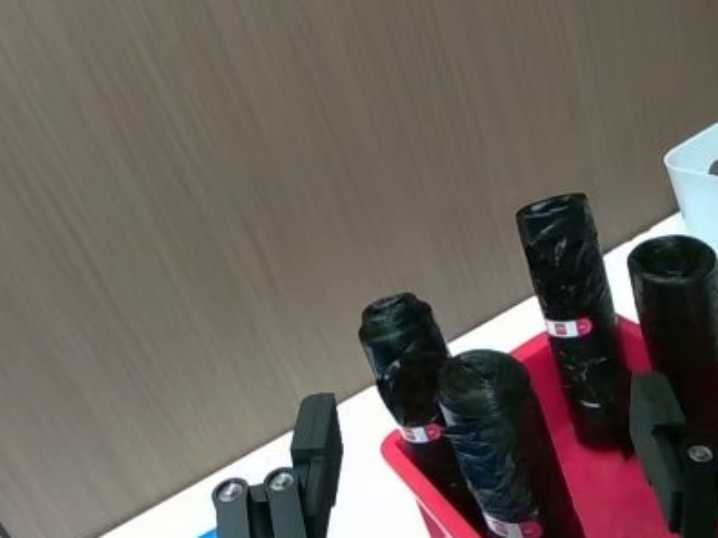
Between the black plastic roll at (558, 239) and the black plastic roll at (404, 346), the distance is 0.113 m.
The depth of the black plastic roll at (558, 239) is 0.424 m.
